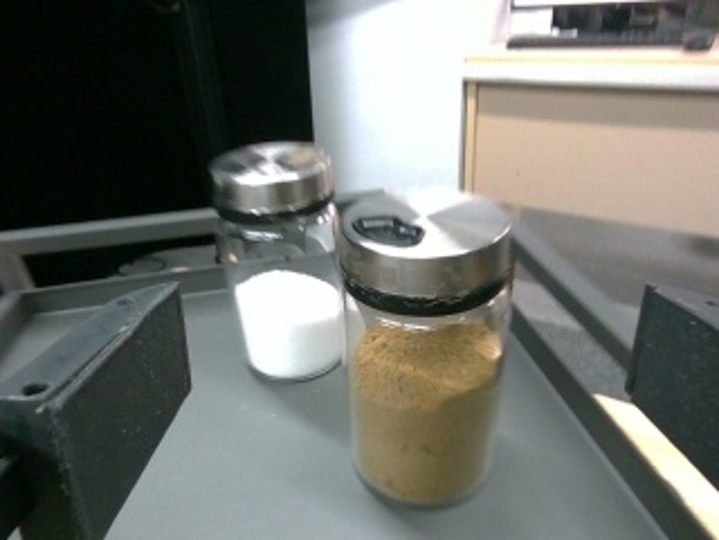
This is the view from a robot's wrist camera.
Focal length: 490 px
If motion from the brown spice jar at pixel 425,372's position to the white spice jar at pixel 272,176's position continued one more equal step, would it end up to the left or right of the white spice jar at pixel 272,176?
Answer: Left
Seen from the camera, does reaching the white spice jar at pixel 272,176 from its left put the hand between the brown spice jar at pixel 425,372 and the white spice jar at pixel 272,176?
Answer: No
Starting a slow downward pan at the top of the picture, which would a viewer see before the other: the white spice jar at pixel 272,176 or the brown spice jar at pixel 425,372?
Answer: The white spice jar
